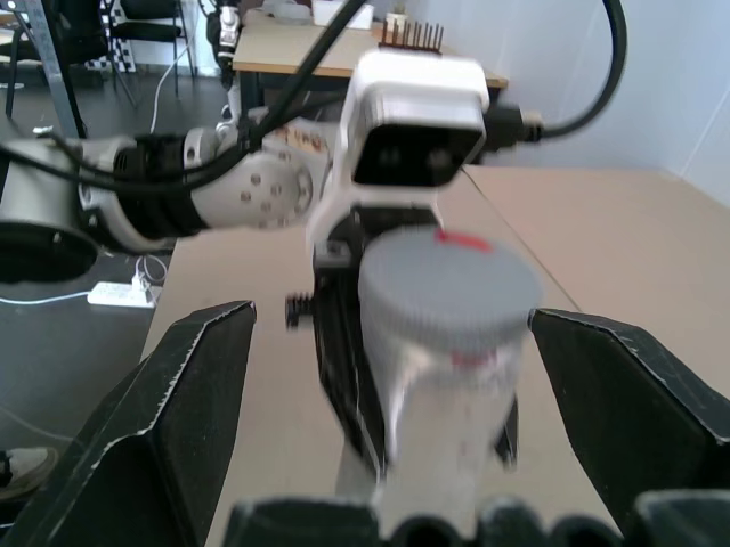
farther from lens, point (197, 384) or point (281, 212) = point (281, 212)
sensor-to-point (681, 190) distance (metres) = 0.762
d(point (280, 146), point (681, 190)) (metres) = 0.796
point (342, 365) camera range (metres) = 0.133
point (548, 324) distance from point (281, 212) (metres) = 0.178
